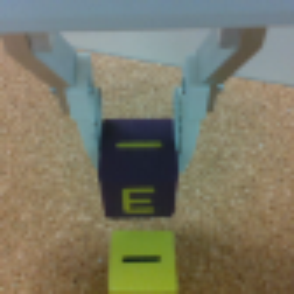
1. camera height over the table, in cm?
21.9 cm.
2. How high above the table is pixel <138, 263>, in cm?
3.6 cm.
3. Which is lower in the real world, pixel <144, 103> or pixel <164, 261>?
Pixel <144, 103>.
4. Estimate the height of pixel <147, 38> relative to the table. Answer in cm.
2.0 cm.
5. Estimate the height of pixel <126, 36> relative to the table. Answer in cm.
1.9 cm.
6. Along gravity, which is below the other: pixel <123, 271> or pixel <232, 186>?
Pixel <232, 186>.
